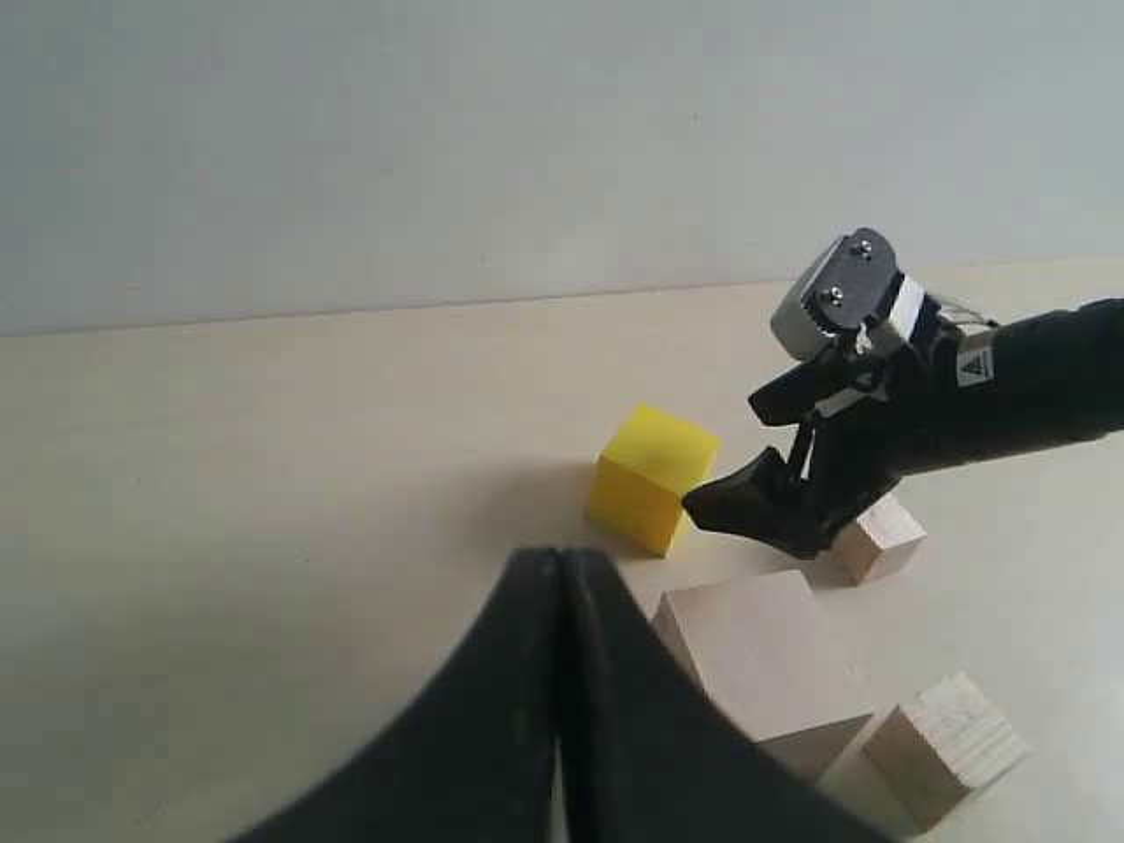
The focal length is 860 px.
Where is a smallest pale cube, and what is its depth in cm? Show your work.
Pixel: (945, 745)
Edge pixels: (889, 787), (995, 706)
Apparent size = √((995 − 889)² + (787 − 706)²) = 133 px
True size ≈ 6.9 cm
Distance = focal length × true size ÷ apparent size = 860 × 6.9 ÷ 133 = 44.6 cm
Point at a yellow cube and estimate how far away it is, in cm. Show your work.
Pixel: (661, 455)
Edge pixels: (618, 531), (678, 418)
Apparent size = √((678 − 618)² + (531 − 418)²) = 128 px
True size ≈ 8.2 cm
Distance = focal length × true size ÷ apparent size = 860 × 8.2 ÷ 128 = 55.1 cm
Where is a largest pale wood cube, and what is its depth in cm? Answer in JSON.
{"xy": [750, 640], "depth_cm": 42.5}
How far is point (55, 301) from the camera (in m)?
0.60
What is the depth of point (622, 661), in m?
0.09
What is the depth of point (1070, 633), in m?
0.56
